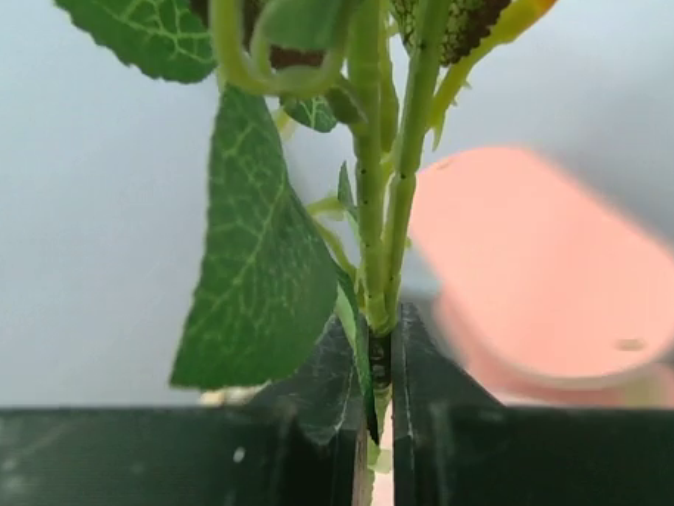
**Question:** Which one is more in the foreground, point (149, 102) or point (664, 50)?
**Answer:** It looks like point (664, 50) is nearer.

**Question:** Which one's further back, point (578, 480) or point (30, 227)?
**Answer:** Point (30, 227).

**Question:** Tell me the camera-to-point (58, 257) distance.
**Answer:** Roughly 837 millimetres.

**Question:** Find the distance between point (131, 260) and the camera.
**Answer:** About 919 millimetres.

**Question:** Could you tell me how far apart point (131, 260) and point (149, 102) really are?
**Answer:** Close to 245 millimetres.

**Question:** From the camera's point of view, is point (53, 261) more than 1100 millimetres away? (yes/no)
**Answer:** No

